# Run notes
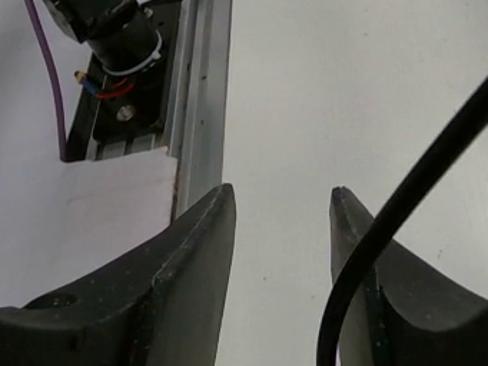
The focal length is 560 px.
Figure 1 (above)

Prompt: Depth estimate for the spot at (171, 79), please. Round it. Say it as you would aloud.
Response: Fifty-five centimetres

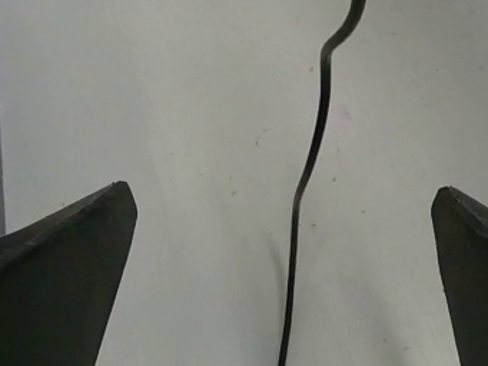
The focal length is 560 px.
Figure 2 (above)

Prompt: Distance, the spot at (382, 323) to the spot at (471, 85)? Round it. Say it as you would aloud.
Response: Fourteen centimetres

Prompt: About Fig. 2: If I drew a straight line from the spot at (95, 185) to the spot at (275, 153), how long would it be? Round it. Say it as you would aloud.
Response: Eleven centimetres

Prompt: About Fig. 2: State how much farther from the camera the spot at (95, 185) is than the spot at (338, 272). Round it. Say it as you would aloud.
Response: Six centimetres

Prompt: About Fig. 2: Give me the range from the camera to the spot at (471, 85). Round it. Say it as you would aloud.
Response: Thirty centimetres

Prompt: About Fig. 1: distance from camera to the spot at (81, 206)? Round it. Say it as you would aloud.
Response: Fifty centimetres

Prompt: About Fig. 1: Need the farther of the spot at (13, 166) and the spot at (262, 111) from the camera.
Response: The spot at (13, 166)

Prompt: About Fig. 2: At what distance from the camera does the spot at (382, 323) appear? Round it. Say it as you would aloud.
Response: Twenty-seven centimetres

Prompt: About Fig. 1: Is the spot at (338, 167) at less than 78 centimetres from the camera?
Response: Yes

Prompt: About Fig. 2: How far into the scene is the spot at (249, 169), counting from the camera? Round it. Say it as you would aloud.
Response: Thirty-two centimetres

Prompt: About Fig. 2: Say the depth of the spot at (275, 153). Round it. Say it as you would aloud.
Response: Thirty-two centimetres

